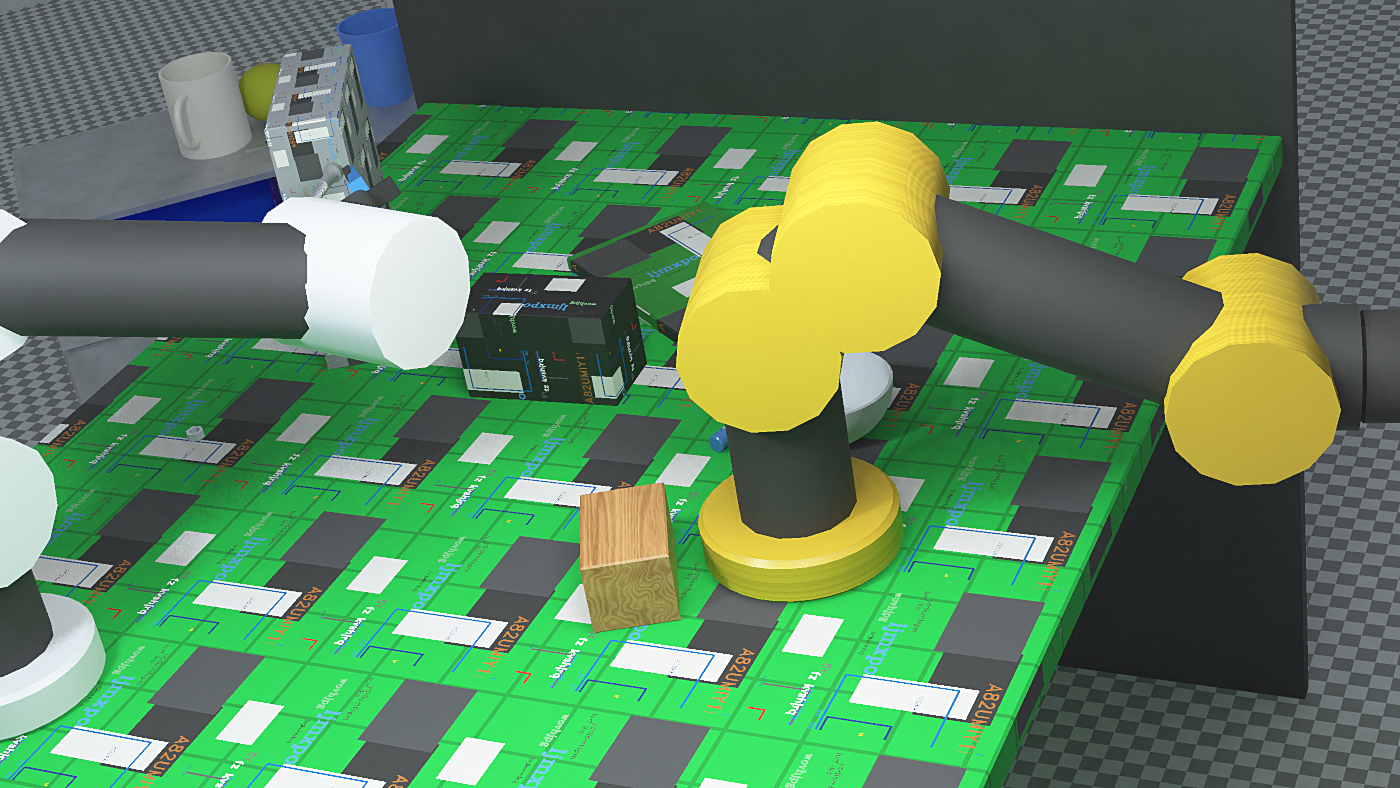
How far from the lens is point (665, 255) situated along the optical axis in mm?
2013

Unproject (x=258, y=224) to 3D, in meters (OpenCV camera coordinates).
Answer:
(-0.291, -0.112, 1.515)

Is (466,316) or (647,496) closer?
(647,496)

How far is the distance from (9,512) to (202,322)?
0.183 m

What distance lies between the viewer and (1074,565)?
155.4cm

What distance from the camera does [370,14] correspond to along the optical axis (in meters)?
2.958

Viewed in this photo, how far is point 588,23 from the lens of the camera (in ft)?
7.513

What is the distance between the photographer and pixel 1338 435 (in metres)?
2.782

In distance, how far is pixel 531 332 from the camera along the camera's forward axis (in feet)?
5.957

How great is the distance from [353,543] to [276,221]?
0.295 metres

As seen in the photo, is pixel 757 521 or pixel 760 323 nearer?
pixel 760 323

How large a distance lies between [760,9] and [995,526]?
30.23 inches

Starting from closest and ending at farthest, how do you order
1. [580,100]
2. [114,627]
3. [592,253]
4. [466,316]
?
[114,627], [466,316], [592,253], [580,100]

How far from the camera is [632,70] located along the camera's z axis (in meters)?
2.299

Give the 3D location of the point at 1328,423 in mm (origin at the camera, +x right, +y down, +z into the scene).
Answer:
(397, 19, 1451)

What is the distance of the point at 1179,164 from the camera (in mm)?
2040

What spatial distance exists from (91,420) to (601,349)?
0.460 metres
